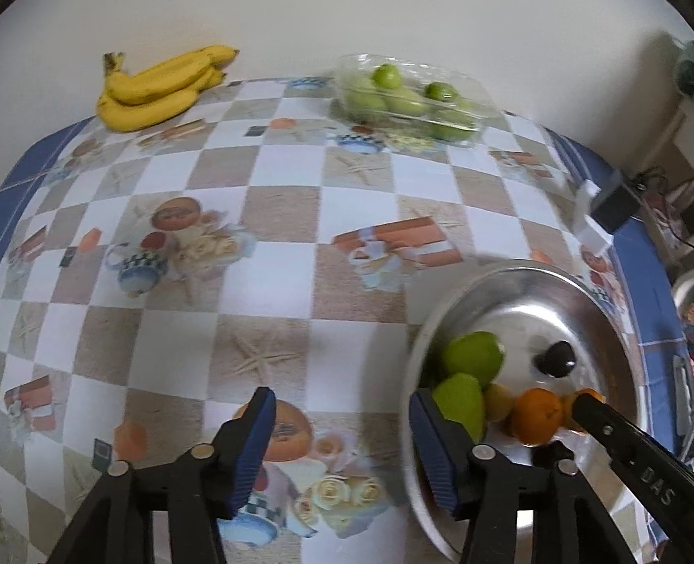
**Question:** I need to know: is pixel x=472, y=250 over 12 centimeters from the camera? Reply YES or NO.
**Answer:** YES

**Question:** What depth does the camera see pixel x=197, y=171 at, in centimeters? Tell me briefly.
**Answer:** From the lens, pixel x=197, y=171 is about 26.4 centimeters away.

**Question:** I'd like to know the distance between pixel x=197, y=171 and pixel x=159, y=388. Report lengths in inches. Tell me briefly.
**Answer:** In the real scene, pixel x=197, y=171 and pixel x=159, y=388 are separated by 8.3 inches, point to point.

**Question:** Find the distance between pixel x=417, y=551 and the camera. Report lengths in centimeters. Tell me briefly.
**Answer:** The estimated depth of pixel x=417, y=551 from the camera is 13.1 centimeters.

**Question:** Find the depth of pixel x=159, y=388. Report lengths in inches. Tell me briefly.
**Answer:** Pixel x=159, y=388 lies at roughly 6.6 inches from the camera.

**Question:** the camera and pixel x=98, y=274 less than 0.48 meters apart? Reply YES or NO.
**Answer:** YES

